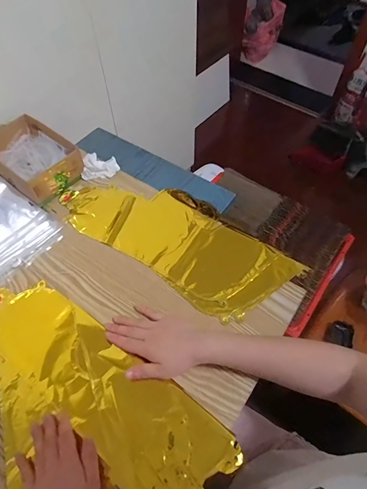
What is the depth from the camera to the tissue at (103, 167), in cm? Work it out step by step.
Edges: (83, 168), (120, 168)
Actual size parallel to the image plane ≈ 7.8 cm
Size in the image = 120 − 83 = 37 px
Focal length ≈ 320 px
Depth = focal length × actual size ÷ size in the image = 320 × 7.8 ÷ 37 = 67.5 cm
